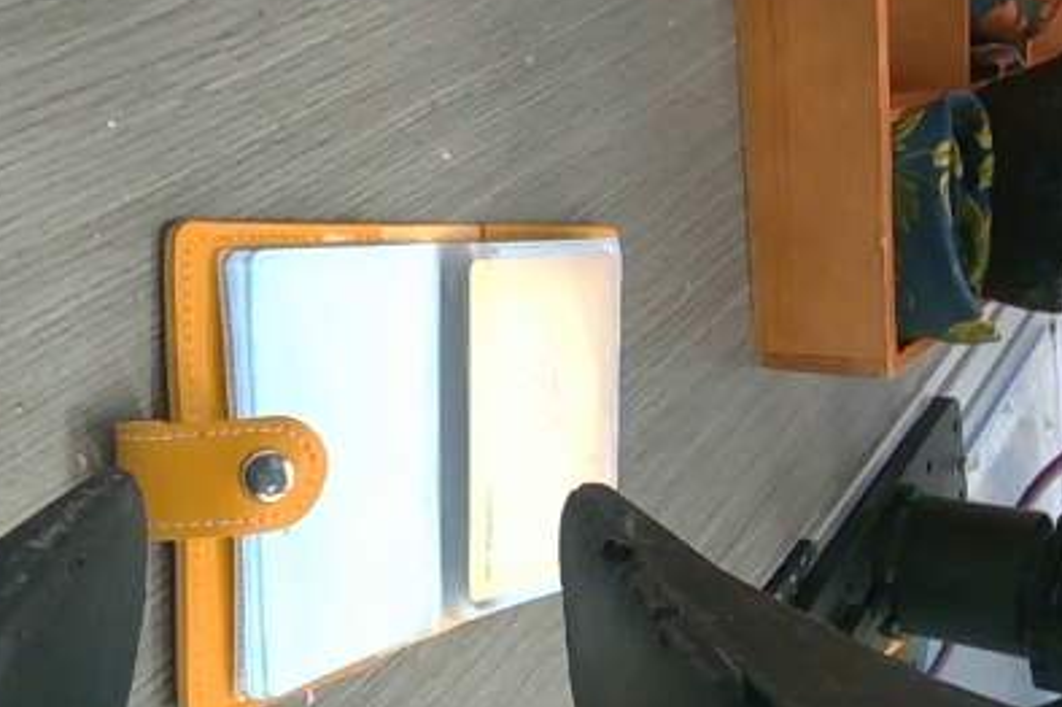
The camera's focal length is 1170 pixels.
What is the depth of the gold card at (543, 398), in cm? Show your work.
Actual span ≈ 8.9 cm
Endpoints: (543, 246), (543, 586)
Span in pixels = 586 − 246 = 340 px
Distance from the camera = focal length × actual span / span in pixels = 1170 × 8.9 / 340 = 30.6 cm
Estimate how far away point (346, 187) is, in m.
0.266
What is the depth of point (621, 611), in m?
0.110
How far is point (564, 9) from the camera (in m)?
0.324
